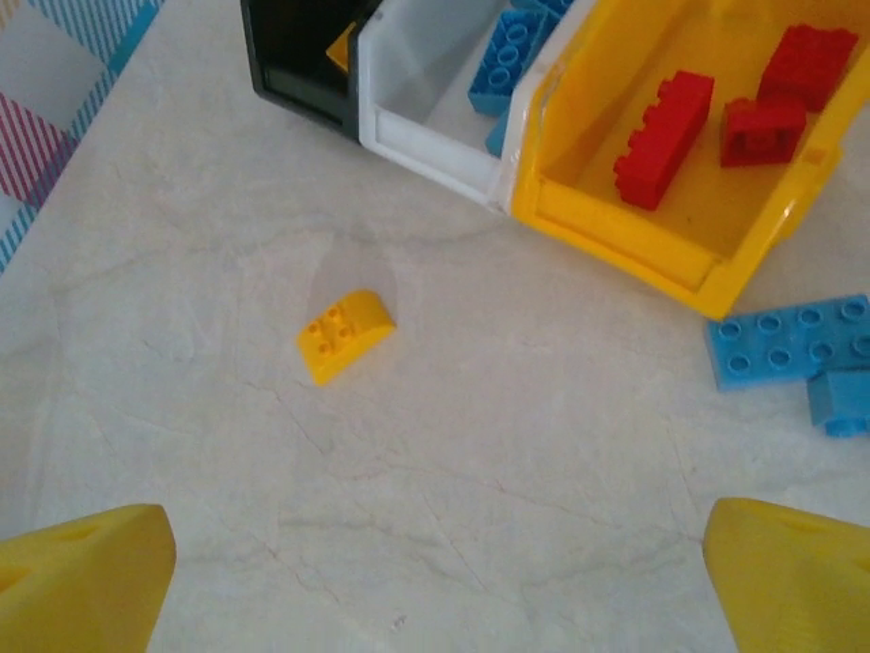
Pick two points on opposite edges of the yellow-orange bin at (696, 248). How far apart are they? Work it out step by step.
True span: about 12.4 cm
Edges: (567, 47), (827, 179)
Span in the image = sqrt((827 - 567)^2 + (179 - 47)^2) = 292 px
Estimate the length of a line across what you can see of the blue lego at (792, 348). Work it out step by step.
True span: about 3.2 cm
Edges: (785, 307), (798, 378)
Span in the image = sqrt((798 - 785)^2 + (378 - 307)^2) = 72 px
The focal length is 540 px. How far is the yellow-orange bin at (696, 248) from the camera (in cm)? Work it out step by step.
Depth = focal length * true span / span in the image = 540 * 12.4 / 292 = 22.9 cm
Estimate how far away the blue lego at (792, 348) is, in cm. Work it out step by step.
Depth = focal length * true span / span in the image = 540 * 3.2 / 72 = 24.0 cm
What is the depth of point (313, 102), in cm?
37.1
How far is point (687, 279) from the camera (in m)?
0.243
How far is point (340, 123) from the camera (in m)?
0.356
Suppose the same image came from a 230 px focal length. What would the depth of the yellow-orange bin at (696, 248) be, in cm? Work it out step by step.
Depth = focal length * true span / span in the image = 230 * 12.4 / 292 = 9.8 cm
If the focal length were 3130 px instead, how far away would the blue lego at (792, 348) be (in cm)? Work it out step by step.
Depth = focal length * true span / span in the image = 3130 * 3.2 / 72 = 139.1 cm
